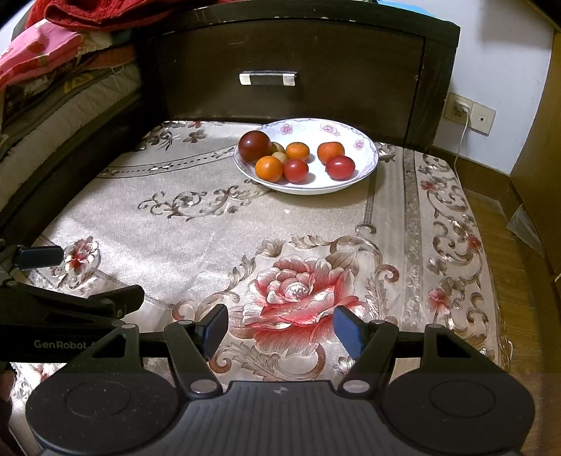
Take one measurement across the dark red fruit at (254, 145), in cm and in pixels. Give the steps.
Real span ≈ 4.1 cm
Endpoints: (239, 155), (269, 137)
Span in pixels = √((269 − 239)² + (155 − 137)²) = 35 px
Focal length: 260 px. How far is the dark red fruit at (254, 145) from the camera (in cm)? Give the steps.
Distance = focal length × real span ÷ span in pixels = 260 × 4.1 ÷ 35 = 30.5 cm
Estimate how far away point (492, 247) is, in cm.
56.6
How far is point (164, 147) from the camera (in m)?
0.392
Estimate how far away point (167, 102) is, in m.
0.420
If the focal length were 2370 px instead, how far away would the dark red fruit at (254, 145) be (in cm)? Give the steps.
Distance = focal length × real span ÷ span in pixels = 2370 × 4.1 ÷ 35 = 277.6 cm
